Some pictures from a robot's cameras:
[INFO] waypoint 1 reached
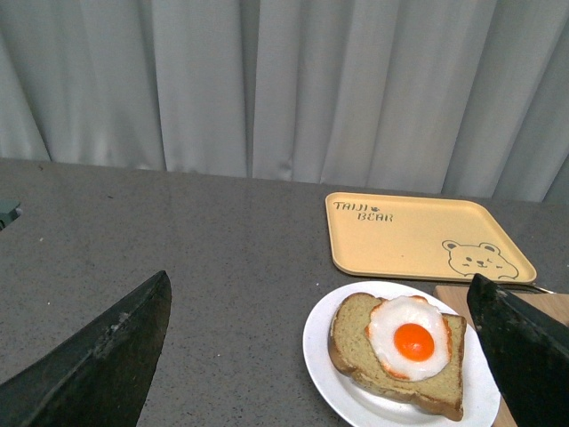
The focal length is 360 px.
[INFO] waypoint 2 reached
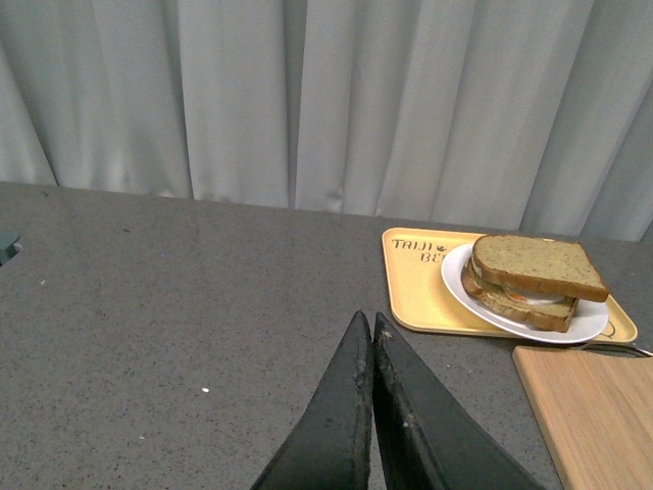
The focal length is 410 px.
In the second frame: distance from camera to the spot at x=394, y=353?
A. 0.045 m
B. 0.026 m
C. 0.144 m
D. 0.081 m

D

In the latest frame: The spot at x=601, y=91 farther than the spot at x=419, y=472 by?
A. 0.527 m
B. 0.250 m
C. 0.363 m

A

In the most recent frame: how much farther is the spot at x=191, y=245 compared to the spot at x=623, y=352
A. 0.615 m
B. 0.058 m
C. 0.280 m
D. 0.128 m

D

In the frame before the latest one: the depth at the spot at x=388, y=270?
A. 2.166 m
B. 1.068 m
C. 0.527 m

C

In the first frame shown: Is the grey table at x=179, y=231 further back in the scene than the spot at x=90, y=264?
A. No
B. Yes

B

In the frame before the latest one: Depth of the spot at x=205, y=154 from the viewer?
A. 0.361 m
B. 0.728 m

B

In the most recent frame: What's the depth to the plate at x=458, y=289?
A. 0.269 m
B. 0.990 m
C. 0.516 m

C

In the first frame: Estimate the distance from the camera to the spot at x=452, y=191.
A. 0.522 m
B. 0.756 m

B

